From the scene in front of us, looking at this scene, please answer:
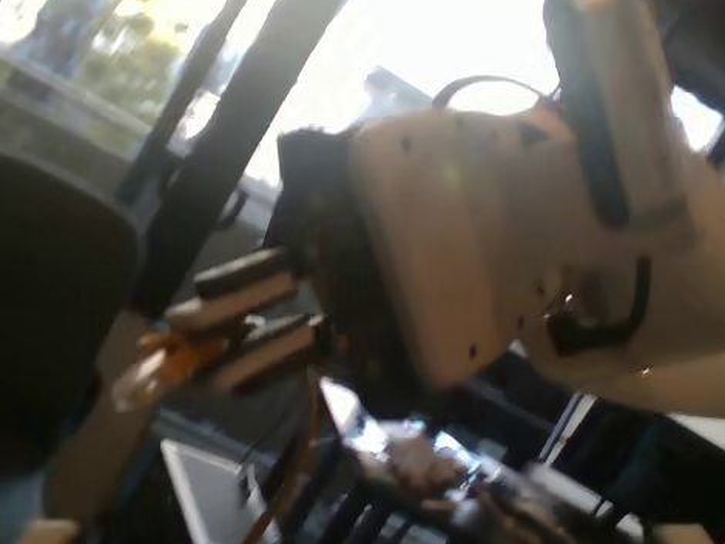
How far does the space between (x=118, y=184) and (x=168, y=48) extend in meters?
0.438

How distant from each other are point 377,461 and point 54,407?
0.663 meters

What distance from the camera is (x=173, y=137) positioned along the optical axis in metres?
2.824

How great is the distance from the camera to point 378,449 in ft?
6.796

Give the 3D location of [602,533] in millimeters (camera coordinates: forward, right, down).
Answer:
(2360, 606, 663)

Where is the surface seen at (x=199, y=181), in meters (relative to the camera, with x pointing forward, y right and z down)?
(2.654, -0.455, -0.254)

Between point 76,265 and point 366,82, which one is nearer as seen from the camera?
point 76,265

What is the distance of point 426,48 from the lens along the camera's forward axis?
3053 mm

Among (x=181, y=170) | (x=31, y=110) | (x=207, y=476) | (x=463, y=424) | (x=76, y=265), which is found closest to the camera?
(x=76, y=265)

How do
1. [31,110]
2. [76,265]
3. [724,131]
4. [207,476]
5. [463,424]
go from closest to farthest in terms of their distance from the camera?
1. [76,265]
2. [207,476]
3. [463,424]
4. [31,110]
5. [724,131]

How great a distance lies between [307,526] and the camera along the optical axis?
213.2cm

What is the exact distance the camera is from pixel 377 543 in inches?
106.41

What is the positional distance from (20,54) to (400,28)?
114.5cm

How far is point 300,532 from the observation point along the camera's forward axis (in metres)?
2.148

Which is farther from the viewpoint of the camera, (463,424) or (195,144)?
(195,144)

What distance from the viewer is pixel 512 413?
2414 millimetres

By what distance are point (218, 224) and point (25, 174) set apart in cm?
115.0

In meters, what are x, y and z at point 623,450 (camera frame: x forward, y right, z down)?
(2.420, 0.678, 0.464)

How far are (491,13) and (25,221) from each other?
72.66 inches

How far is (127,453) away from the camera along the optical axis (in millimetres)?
2348

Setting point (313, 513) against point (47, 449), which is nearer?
point (47, 449)

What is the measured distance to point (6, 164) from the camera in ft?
5.500

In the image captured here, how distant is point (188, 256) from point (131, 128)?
19.33 inches
